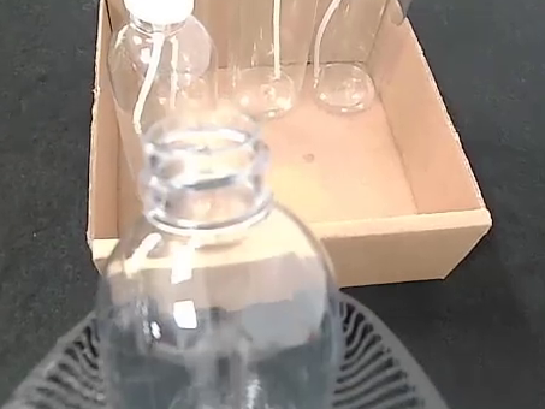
Q1. ok so the cardboard box near x=407, y=229 and point x=519, y=285, which one is further away from the camera in this shot
Tell me briefly.
A1. My answer is point x=519, y=285.

Q2. Point x=398, y=102 and point x=448, y=0: which is further from the camera? Tell me briefly.
A2. My answer is point x=448, y=0.

Q3. Where along the depth axis is point x=70, y=28, counting from the camera? Roughly is fine. Tell me briefly.
A3. 0.29 metres.

Q4. I need to know which is nearer the camera, point x=407, y=279 or point x=462, y=101. Tell me briefly.
A4. Point x=407, y=279 is closest.

Q5. Point x=99, y=82 is how far from the camera? Roughly is fine. Tell me briefly.
A5. I'd estimate 0.23 metres.

